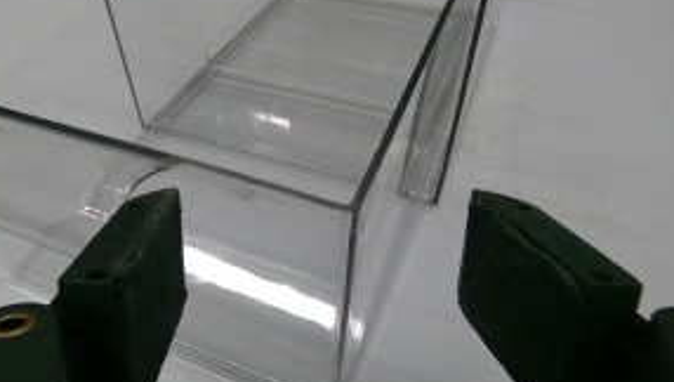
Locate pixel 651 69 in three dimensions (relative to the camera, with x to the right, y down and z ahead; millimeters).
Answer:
(183, -71, 324)

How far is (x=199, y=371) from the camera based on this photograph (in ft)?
0.562

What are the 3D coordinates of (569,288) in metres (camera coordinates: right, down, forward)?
(0.031, 0.013, 0.073)

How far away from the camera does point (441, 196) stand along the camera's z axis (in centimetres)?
23.9

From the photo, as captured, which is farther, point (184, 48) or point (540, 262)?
point (184, 48)

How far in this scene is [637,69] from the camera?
1.061 feet

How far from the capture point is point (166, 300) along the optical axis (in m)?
0.084

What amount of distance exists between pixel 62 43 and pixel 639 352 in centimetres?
21.6

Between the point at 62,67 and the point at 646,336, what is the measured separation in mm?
216

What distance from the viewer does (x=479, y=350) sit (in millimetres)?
184

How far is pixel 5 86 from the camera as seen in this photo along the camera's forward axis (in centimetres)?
18.0

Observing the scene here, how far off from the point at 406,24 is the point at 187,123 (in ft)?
0.561

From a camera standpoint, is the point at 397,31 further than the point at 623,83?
Yes

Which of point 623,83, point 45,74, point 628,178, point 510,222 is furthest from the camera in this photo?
point 623,83

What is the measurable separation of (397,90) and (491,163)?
0.241 ft

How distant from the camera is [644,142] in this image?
27.3 centimetres

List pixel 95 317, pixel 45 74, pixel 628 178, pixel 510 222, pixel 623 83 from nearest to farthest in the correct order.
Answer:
pixel 95 317
pixel 510 222
pixel 45 74
pixel 628 178
pixel 623 83

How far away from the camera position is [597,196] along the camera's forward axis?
0.243m

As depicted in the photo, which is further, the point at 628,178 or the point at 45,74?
the point at 628,178

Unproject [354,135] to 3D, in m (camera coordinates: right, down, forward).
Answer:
(0.008, -0.029, 0.269)

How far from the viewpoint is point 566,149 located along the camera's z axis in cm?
26.7

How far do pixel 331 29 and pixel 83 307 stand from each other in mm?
313

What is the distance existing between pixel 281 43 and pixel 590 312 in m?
0.296
